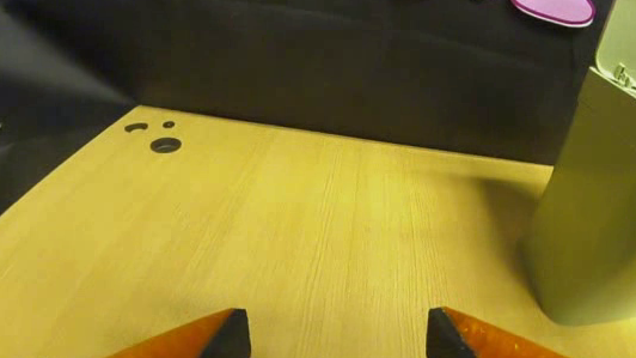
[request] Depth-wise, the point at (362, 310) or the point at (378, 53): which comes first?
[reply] the point at (362, 310)
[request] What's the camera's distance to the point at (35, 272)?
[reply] 347 millimetres
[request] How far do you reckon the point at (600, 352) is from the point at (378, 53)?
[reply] 570 millimetres
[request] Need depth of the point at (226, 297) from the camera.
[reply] 379 millimetres
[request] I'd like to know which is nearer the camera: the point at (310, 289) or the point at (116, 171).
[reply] the point at (310, 289)
